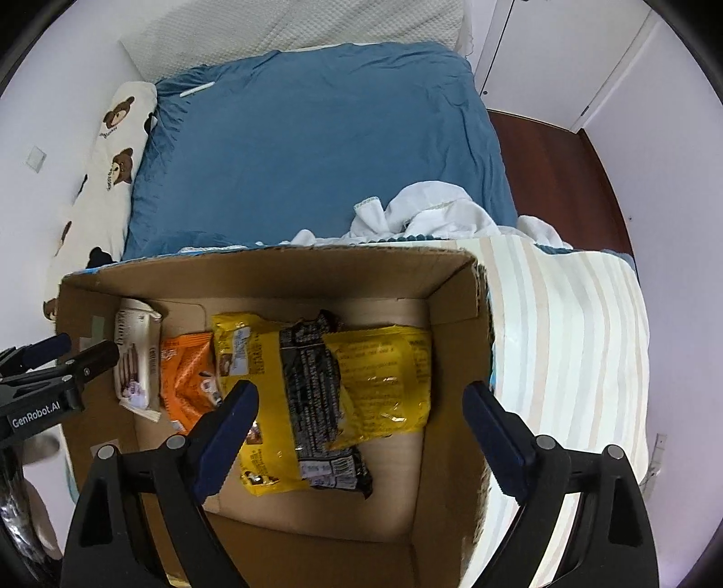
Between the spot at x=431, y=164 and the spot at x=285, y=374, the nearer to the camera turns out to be the spot at x=285, y=374.
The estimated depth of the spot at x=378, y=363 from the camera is 193 millimeters.
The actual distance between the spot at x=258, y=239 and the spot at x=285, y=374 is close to 658 millimeters.
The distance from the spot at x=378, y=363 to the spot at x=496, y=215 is 683 millimeters.
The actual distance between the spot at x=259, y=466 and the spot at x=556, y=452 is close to 229 millimeters.
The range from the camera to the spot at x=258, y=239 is 766 millimeters.
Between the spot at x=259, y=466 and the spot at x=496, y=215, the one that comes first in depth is the spot at x=259, y=466.
